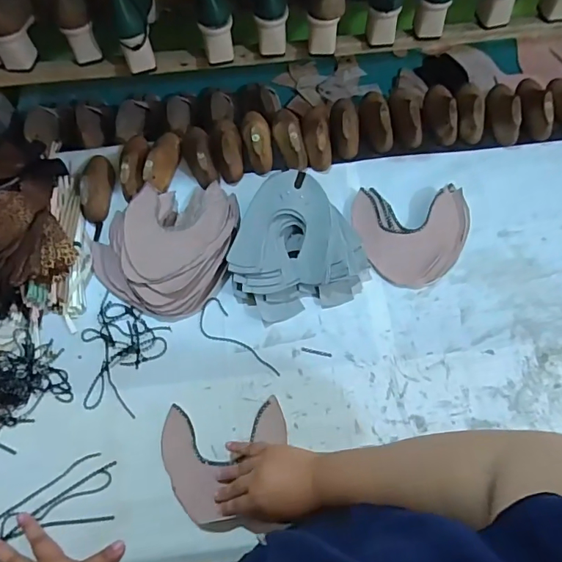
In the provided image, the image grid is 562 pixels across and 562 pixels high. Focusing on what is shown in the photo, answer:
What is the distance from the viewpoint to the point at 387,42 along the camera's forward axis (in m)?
0.779

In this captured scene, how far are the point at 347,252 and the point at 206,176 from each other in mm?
285

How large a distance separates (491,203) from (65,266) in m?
0.698

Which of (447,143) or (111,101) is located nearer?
(447,143)

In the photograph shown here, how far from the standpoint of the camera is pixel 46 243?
2.339 feet

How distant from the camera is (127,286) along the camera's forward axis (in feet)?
2.380

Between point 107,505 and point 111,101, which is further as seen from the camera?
point 111,101

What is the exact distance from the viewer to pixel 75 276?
0.728 metres

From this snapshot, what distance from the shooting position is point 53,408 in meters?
0.658

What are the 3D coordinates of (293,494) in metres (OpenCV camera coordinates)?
(0.014, 0.245, 0.525)

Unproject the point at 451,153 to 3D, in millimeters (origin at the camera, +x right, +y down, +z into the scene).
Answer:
(294, -220, 790)

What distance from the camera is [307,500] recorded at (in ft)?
1.719

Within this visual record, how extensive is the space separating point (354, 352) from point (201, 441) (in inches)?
9.76

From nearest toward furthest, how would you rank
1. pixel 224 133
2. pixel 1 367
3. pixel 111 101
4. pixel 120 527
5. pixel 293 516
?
pixel 293 516
pixel 120 527
pixel 1 367
pixel 224 133
pixel 111 101

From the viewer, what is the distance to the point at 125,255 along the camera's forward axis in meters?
0.713

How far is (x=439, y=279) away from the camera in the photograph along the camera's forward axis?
711 millimetres

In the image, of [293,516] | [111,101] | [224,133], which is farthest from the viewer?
[111,101]

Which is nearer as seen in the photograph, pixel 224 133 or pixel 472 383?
pixel 472 383

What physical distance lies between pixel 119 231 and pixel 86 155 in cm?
20.1

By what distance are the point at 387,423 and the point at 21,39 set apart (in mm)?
843

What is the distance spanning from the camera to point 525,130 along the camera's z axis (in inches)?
32.73

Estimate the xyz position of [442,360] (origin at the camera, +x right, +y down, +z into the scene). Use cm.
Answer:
(23.0, 11.4, 65.4)

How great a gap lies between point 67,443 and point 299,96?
85.6 cm
